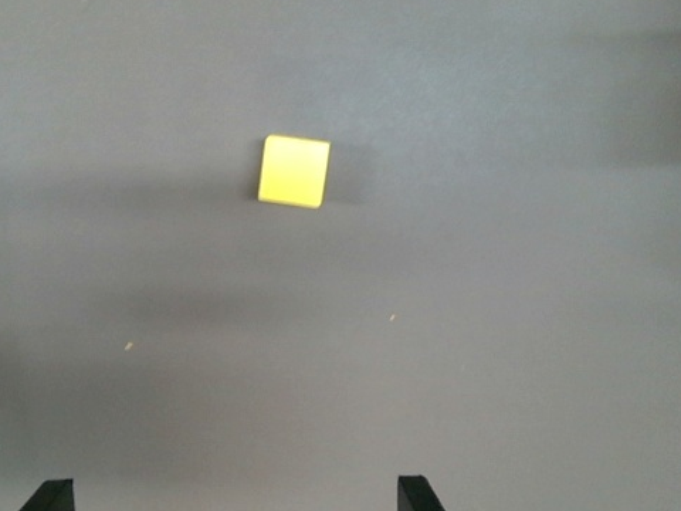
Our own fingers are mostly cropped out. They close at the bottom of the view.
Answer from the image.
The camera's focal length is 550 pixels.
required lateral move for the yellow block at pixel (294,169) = right
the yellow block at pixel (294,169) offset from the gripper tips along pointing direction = 0.281 m
